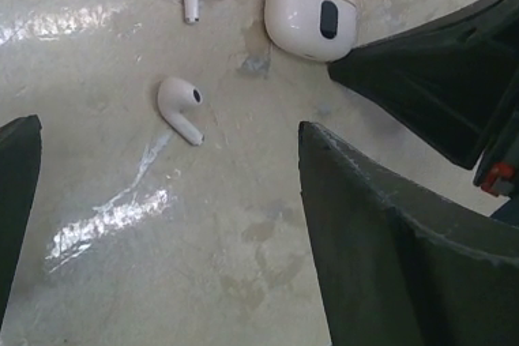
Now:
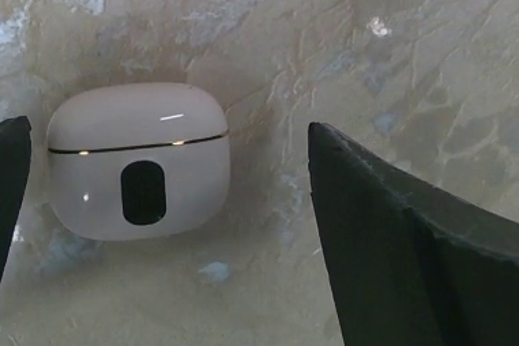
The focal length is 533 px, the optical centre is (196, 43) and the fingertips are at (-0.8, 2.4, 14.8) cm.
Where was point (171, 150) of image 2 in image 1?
[341, 2]
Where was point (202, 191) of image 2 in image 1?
[347, 34]
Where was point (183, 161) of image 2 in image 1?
[343, 11]
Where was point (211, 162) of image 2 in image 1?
[353, 19]
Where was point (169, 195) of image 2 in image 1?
[338, 26]
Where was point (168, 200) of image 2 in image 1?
[337, 29]
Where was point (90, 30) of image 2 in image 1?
out of view
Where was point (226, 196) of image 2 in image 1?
[349, 48]
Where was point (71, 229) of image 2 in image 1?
[273, 40]
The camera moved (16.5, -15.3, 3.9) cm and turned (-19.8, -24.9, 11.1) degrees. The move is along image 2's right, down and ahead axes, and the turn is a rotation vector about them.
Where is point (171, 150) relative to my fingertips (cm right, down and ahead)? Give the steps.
Same point in image 1: (341, 2)
Lens distortion: small
Without the rotation = (341, 2) rotated by (19.8, 24.9, -11.1) degrees = (648, -309)
Disparity in x = 648 - 171 = 477 px
Pixels from centre = 648 - 196 = 452 px
Depth = (focal length × move right - pixels from centre × move ahead) / disparity = (533 × 16.5 - 452 × 3.9) / 477 = (8794.5 - 1762.8) / 477 = 7031.7 / 477 = 14.7 cm
Right of the camera = (x - centre x) × depth / focal length = (171 - 196) × 14.7 / 533 = -0.7 cm
Down from the camera = (y - centre y) × depth / focal length = (150 - 43) × 14.7 / 533 = 3.0 cm
From the fingertips = (right, down, depth) - fingertips = (-0.7, 3.0, 14.7) - (-0.8, 2.4, 14.8) = (0.1, 0.6, -0.1) cm
Is that point where the fingertips would close? yes
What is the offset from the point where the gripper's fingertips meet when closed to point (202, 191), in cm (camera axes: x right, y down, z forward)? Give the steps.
Same point in image 1: (347, 34)
Lens distortion: small
Without the rotation = (347, 34) rotated by (19.8, 24.9, -11.1) degrees = (659, -263)
Disparity in x = 659 - 202 = 457 px
Pixels from centre = 659 - 196 = 463 px
Depth = (focal length × move right - pixels from centre × move ahead) / disparity = (533 × 16.5 - 463 × 3.9) / 457 = (8794.5 - 1805.7) / 457 = 6988.8 / 457 = 15.3 cm
Right of the camera = (x - centre x) × depth / focal length = (202 - 196) × 15.3 / 533 = 0.2 cm
Down from the camera = (y - centre y) × depth / focal length = (191 - 43) × 15.3 / 533 = 4.2 cm
From the fingertips = (right, down, depth) - fingertips = (0.2, 4.2, 15.3) - (-0.8, 2.4, 14.8) = (1.0, 1.8, 0.5) cm
Is that point where the fingertips would close? maybe
